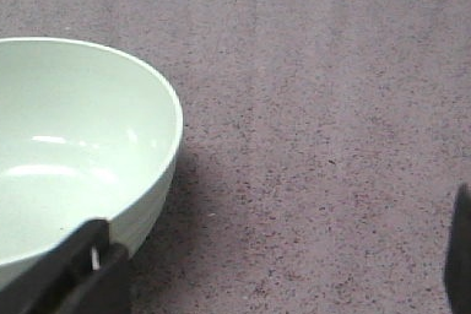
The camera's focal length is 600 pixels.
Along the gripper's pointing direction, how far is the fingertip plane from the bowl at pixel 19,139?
11.1 inches or so.

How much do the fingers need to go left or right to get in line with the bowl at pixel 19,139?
That's 7.1 inches to the left.

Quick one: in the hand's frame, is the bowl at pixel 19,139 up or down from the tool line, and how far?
The gripper should go 4.2 inches down.

